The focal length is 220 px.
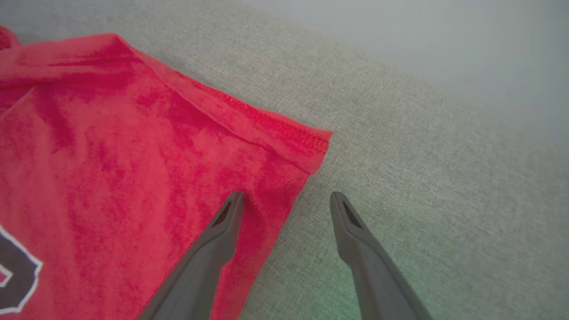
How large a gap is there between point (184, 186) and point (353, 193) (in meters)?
0.093

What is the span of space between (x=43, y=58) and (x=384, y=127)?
0.788ft

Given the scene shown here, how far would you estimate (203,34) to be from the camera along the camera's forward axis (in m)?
0.170

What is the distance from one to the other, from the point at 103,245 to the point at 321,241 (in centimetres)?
11.2

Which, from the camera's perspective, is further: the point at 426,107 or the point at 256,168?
the point at 426,107

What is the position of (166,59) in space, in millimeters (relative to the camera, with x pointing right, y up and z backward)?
(-85, 72, -158)

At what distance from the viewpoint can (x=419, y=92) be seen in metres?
0.154

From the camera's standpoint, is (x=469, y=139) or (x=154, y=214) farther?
(x=469, y=139)

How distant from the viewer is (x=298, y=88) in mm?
150

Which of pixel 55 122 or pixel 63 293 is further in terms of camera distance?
pixel 55 122

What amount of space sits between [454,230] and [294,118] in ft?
0.354

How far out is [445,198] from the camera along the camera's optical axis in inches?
4.79

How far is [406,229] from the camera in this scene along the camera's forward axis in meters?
0.115

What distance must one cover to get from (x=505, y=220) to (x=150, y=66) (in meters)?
0.237

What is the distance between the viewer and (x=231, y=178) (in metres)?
0.121

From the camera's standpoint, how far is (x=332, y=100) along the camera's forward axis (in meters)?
0.146

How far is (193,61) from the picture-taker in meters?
0.158

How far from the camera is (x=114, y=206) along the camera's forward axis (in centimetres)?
11.8

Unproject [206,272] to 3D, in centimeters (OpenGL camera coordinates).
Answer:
(-2.3, -3.4, -6.5)

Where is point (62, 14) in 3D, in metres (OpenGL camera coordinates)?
(-0.197, 0.129, -0.182)

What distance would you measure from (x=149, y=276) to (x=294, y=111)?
0.118 meters
